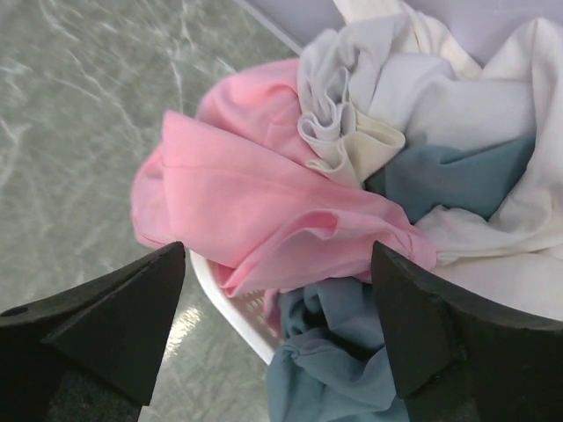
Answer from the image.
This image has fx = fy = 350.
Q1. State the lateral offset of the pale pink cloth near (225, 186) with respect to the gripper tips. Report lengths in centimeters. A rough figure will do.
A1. Close to 3 cm left.

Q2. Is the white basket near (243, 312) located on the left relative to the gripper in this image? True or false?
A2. true

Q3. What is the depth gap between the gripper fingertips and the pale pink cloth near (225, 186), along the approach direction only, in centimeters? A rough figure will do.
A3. Close to 5 cm.

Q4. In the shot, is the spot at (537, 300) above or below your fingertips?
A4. In the shot, the spot at (537, 300) is below the fingertips.

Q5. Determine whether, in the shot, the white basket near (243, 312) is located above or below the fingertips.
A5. The white basket near (243, 312) appears below the fingertips in the shot.

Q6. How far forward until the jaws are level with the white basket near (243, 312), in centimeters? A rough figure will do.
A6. About 1 cm.

